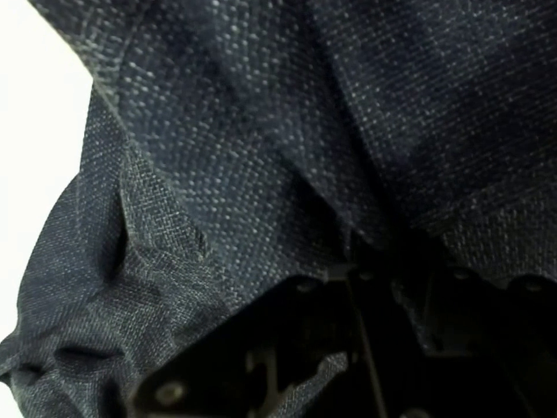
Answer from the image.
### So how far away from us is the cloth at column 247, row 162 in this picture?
14.9 centimetres

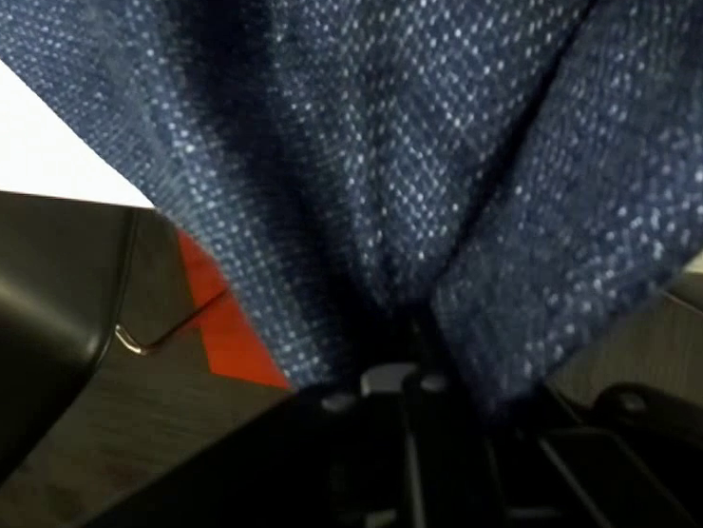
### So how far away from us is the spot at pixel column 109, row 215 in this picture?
69.9 centimetres

